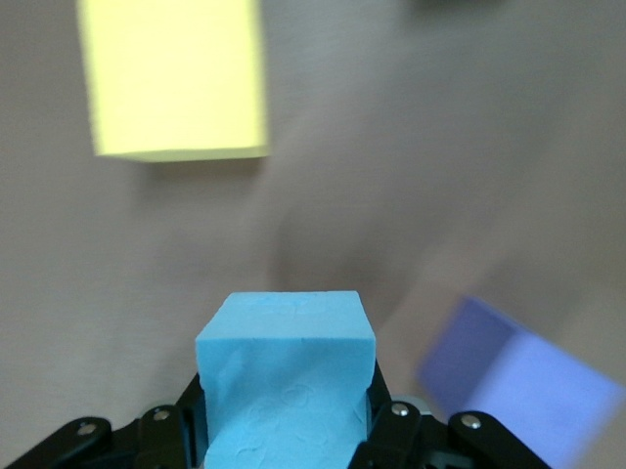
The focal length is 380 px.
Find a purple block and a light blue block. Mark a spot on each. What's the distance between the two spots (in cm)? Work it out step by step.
Purple block: pixel (487, 365), depth ≈ 19.1 cm
Light blue block: pixel (288, 359), depth ≈ 12.2 cm
Difference in the image plane ≈ 10.0 cm
Depth difference = 19.1 - 12.2 = 6.9 cm
Straight-line distance = √(difference in the image plane² + depth difference²) = √(10.0² + 6.9²) = 12.1 cm
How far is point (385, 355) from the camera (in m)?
0.231
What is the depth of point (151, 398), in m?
0.222
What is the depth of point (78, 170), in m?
0.201
